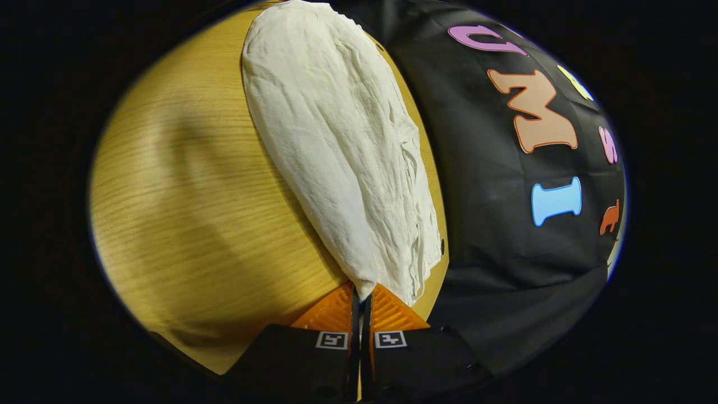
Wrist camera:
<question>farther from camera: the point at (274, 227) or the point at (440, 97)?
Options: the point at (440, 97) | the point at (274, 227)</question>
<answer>the point at (440, 97)</answer>
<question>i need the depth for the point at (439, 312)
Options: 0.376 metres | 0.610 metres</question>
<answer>0.610 metres</answer>
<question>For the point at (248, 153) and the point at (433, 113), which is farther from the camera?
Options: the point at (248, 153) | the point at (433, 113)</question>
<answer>the point at (433, 113)</answer>
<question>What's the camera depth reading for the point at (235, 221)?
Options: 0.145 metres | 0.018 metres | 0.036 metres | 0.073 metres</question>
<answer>0.073 metres</answer>
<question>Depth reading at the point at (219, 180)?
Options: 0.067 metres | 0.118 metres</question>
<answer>0.067 metres</answer>
